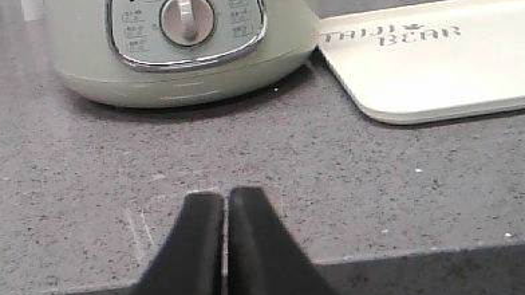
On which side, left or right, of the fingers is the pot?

left

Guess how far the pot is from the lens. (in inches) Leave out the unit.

18.6

